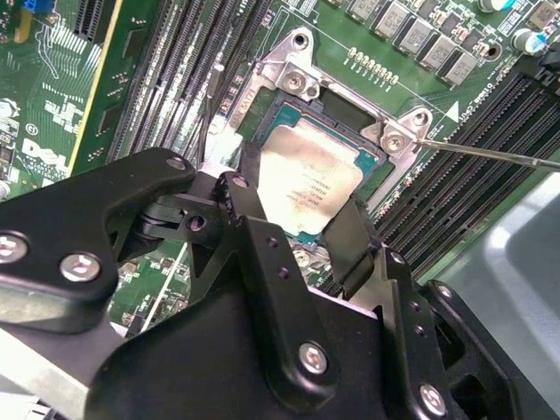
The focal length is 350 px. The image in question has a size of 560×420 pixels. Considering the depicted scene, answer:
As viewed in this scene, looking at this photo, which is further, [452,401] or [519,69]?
[519,69]

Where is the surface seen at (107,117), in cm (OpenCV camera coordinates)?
(-6.3, -3.4, 12.7)

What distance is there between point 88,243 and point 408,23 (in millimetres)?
121

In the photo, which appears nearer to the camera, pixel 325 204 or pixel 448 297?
pixel 448 297

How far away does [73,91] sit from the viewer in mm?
142

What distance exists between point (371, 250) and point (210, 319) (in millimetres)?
69

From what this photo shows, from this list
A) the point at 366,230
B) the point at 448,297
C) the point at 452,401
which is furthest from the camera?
the point at 366,230

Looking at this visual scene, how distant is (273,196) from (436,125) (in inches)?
2.89

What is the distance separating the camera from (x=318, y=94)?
0.446ft

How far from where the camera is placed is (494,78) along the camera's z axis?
13.2 centimetres

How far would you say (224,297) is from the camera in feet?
0.246

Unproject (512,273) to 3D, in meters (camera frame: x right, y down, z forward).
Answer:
(0.100, 0.027, 0.150)

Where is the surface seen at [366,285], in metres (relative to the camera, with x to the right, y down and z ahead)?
(0.027, 0.024, 0.111)

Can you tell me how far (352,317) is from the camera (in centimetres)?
8.7

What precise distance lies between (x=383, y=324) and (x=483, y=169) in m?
0.098

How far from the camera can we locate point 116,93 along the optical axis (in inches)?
4.89

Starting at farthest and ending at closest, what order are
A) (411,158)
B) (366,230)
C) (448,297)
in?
(411,158), (366,230), (448,297)

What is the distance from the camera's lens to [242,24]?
126mm

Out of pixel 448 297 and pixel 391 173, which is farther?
pixel 391 173

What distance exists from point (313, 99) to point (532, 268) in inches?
4.48

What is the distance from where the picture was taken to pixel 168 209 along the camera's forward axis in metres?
0.100

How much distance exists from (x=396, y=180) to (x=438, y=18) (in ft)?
0.210

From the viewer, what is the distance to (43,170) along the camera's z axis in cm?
16.1
